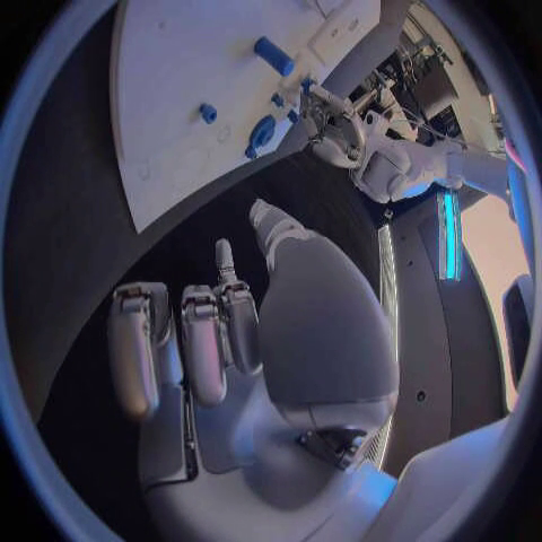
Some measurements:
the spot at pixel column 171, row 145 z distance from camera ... 4.5in
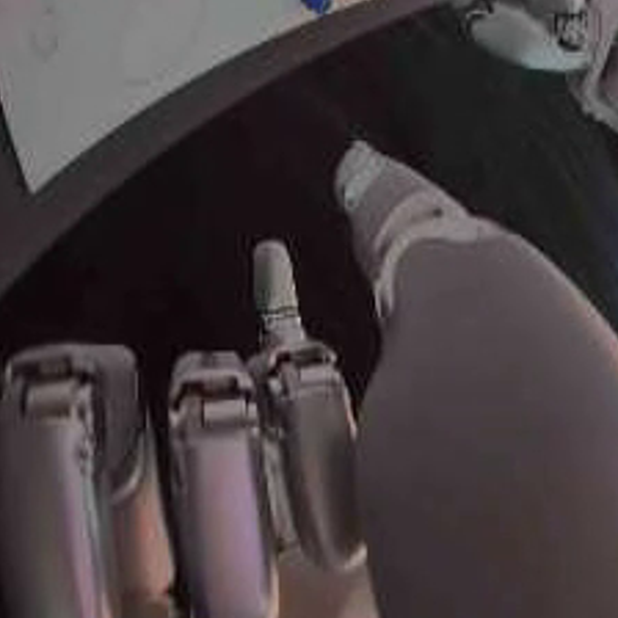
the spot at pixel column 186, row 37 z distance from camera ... 8.0in
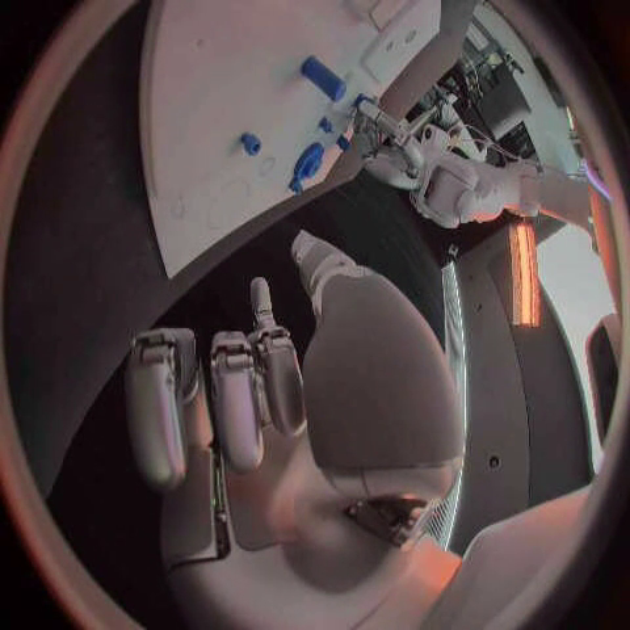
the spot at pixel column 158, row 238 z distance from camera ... 4.6in
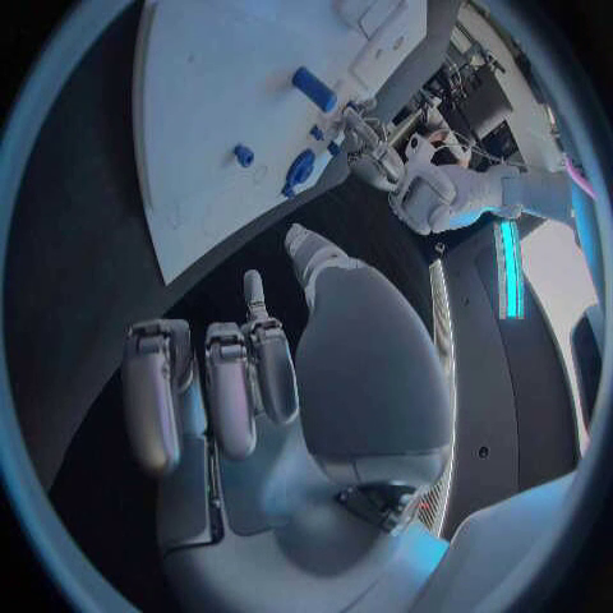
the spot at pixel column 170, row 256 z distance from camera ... 5.9in
